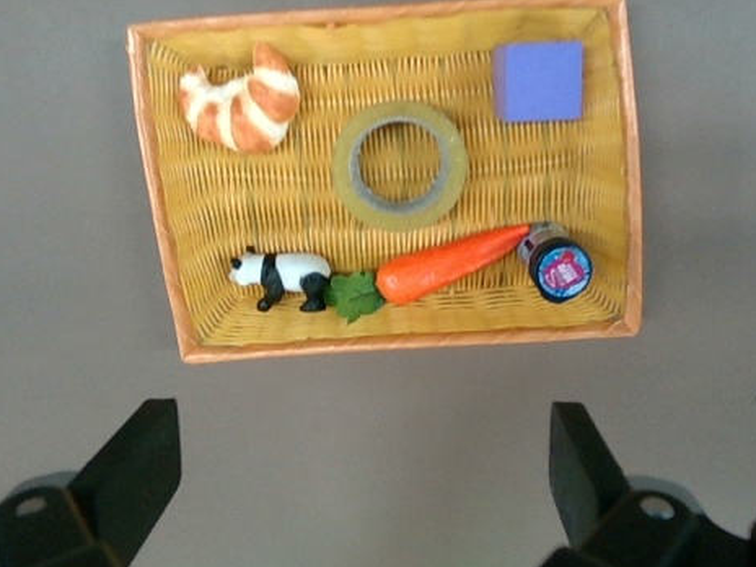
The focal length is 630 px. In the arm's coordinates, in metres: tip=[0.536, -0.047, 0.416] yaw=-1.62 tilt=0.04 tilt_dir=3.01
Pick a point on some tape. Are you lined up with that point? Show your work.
Tape: pixel (386, 214)
Spot straight below the gripper: (394, 217)
Error right in the picture ≈ -0.006 m
Error up in the picture ≈ 0.003 m
Picture right, in the arm's axes = (cos(yaw), sin(yaw)) = (cos(-1.62), sin(-1.62)) = (-0.049, -0.999)
Picture up, in the arm's axes = (-sin(yaw), cos(yaw)) = (0.999, -0.049)
Move = error right × picture right + error up × picture up = -0.006 × (-0.049, -0.999) + 0.003 × (0.999, -0.049) = (0.003, 0.006) m
Target = tip + move = (0.536, -0.047) + (0.003, 0.006) = (0.539, -0.041) m
Length of the move = √(0.003² + 0.006²) = 0.007 m
Lined up (within 0.02 m)? 0.007 < 0.02, so yes
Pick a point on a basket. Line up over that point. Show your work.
Basket: pixel (220, 201)
Spot straight below the gripper: (394, 217)
Error right in the picture ≈ -0.159 m
Error up in the picture ≈ 0.010 m
Picture right, in the arm's axes = (cos(yaw), sin(yaw)) = (cos(-1.62), sin(-1.62)) = (-0.049, -0.999)
Picture up, in the arm's axes = (-sin(yaw), cos(yaw)) = (0.999, -0.049)
Move = error right × picture right + error up × picture up = -0.159 × (-0.049, -0.999) + 0.010 × (0.999, -0.049) = (0.018, 0.158) m
Target = tip + move = (0.536, -0.047) + (0.018, 0.158) = (0.554, 0.111) m
Length of the move = √(0.018² + 0.158²) = 0.159 m
Lined up already (within 0.02 m)? 0.159 ≥ 0.02, so no
